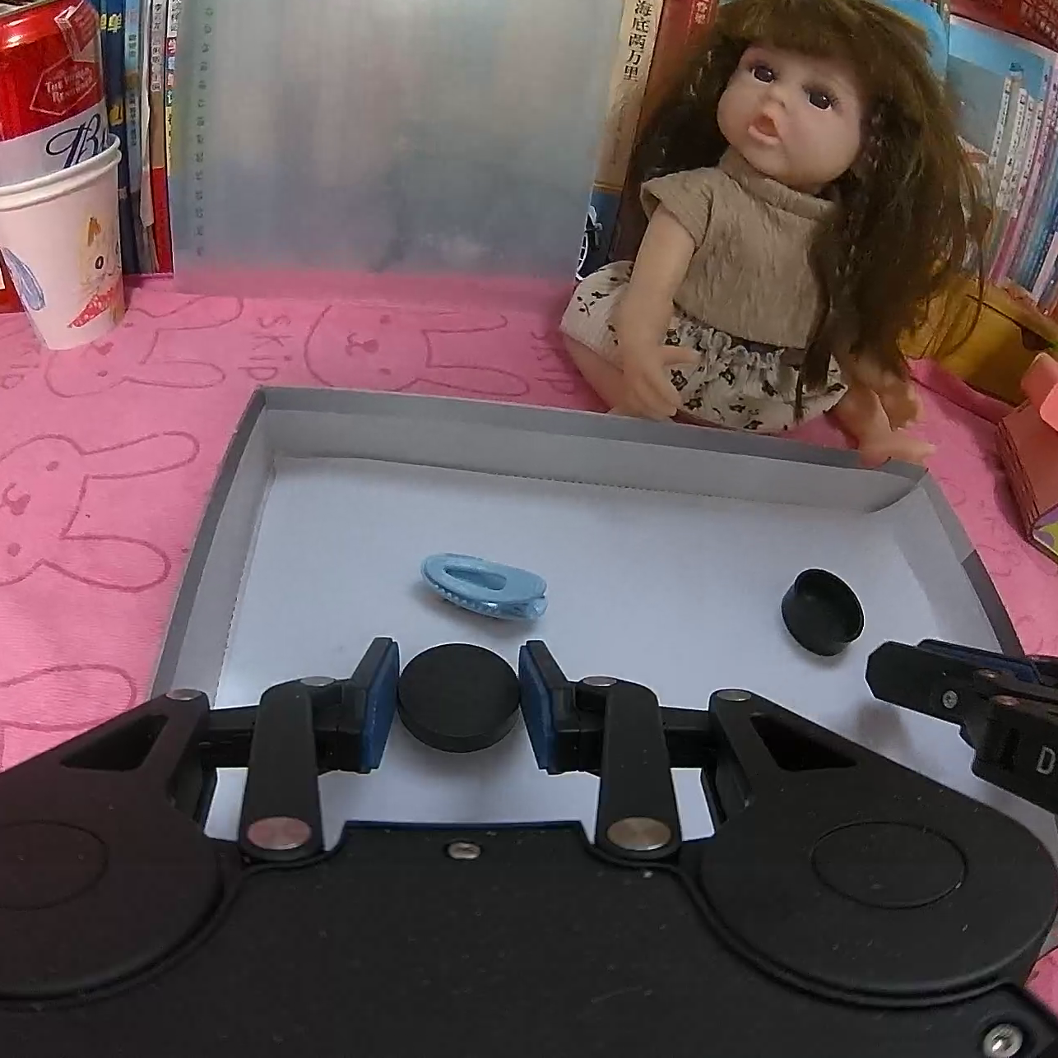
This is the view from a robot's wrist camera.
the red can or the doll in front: red can
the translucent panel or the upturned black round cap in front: upturned black round cap
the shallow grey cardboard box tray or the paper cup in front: shallow grey cardboard box tray
